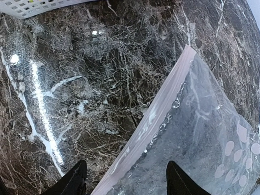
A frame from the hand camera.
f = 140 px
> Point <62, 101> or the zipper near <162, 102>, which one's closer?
point <62, 101>
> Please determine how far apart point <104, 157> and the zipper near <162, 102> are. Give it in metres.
about 0.105 m
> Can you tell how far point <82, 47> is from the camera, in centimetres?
about 16.1 cm
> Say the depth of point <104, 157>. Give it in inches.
about 6.5 in
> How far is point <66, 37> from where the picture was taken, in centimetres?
about 15.6 cm
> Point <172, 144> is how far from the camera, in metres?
about 0.186 m
